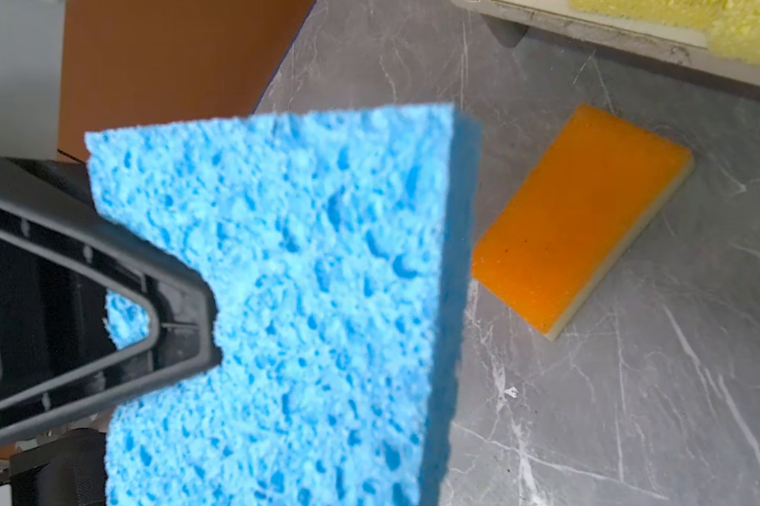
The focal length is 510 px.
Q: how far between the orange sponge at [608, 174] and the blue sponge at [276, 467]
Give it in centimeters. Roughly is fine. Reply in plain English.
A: Going straight from the orange sponge at [608, 174] to the blue sponge at [276, 467] covers 26cm.
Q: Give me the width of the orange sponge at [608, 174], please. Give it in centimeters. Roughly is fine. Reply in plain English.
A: To grasp the orange sponge at [608, 174], the gripper must open about 7cm.
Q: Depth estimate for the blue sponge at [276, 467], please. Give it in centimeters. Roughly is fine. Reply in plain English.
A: The blue sponge at [276, 467] lies at roughly 9cm from the camera.
